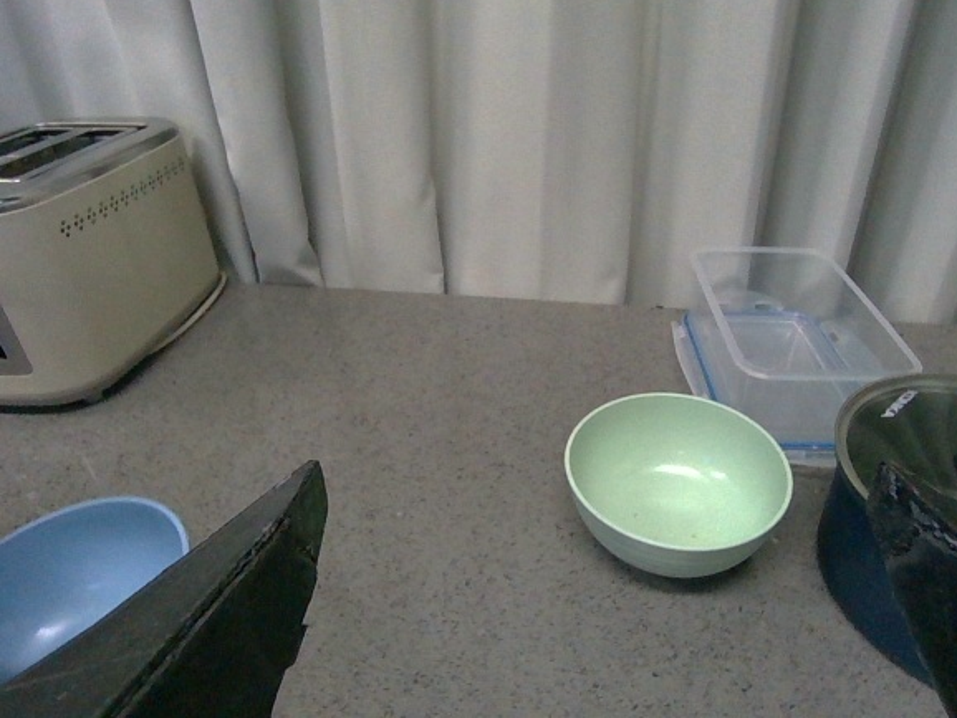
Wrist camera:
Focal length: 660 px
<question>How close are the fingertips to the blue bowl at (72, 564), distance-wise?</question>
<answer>My estimate: 35.5 cm.</answer>
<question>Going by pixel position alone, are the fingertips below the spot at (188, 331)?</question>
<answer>Yes.</answer>
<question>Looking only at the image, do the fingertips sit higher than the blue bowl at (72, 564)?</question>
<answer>Yes.</answer>
